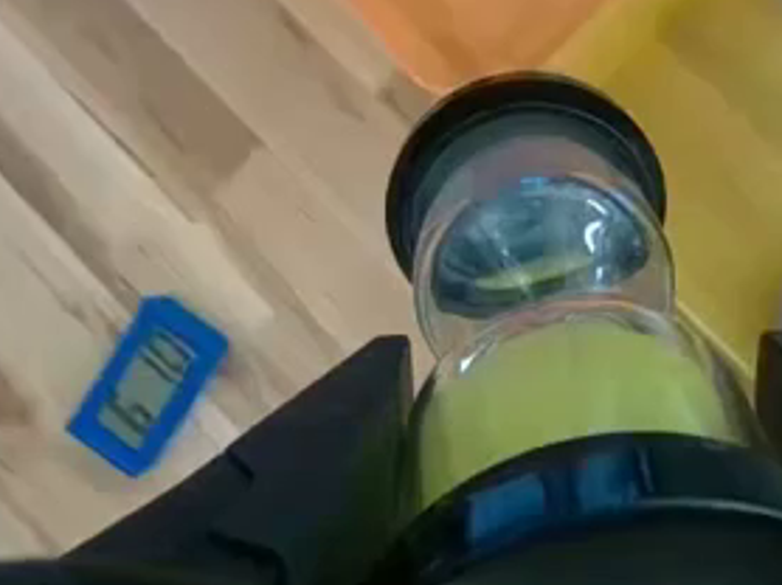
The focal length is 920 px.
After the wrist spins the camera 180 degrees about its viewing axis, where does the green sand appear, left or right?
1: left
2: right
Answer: 1
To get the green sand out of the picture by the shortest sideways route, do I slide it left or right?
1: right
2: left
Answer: 1
